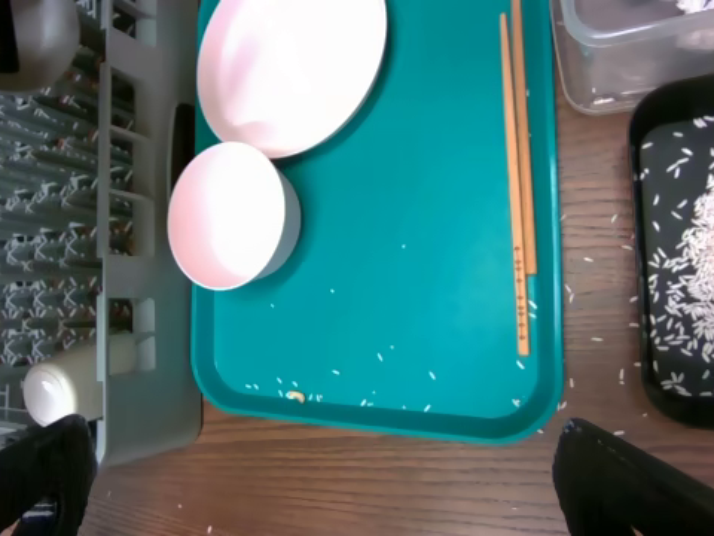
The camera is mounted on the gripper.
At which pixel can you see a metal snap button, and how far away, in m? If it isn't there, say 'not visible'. not visible
